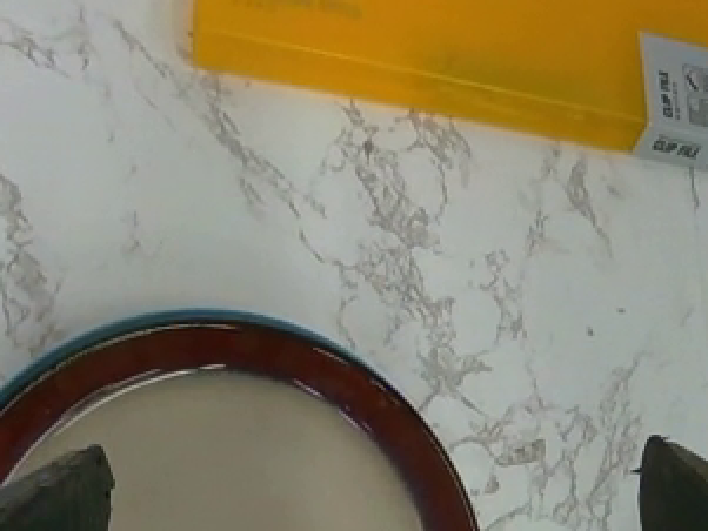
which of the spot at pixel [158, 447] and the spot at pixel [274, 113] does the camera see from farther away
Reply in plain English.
The spot at pixel [274, 113] lies farther out.
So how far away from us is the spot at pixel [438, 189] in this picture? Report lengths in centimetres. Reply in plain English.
About 42.9 centimetres.
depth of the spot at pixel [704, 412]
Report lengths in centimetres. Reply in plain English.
Approximately 44.2 centimetres.
